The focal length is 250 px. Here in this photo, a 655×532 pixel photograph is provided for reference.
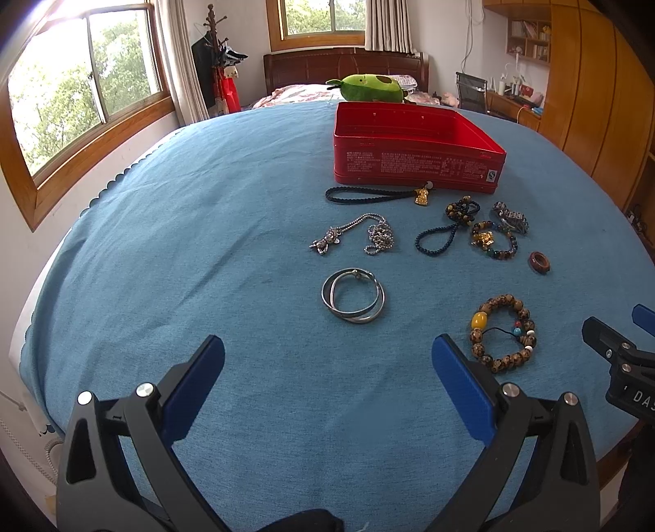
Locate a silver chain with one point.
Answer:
(380,238)

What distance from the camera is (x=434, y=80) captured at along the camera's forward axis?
211.5 cm

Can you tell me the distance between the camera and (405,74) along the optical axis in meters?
2.055

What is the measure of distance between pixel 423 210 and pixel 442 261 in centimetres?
8.1

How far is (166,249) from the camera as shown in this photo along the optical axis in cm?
26.6

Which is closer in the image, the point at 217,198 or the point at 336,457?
the point at 336,457

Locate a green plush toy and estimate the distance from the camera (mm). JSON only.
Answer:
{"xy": [369, 87], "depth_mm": 558}

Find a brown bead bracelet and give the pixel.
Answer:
[502, 334]

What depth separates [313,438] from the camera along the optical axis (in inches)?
5.51

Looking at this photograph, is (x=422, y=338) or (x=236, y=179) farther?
(x=236, y=179)

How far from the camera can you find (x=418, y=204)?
0.292 m

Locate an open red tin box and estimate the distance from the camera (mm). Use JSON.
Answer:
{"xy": [414, 164], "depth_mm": 294}

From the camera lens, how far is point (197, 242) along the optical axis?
268 mm

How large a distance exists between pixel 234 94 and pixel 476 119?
220.1 cm

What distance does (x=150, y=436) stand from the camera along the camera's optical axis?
0.042 m

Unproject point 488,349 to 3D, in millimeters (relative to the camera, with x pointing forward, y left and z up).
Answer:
(169, -131, -66)

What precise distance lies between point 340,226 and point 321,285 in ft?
0.256

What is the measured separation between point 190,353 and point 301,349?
0.097 meters

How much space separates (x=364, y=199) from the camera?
290 mm

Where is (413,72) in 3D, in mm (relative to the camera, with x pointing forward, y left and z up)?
(2030, -943, 2174)

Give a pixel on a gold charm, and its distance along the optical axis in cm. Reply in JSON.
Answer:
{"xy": [421, 198], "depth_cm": 28.9}

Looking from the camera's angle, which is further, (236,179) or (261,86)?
(261,86)
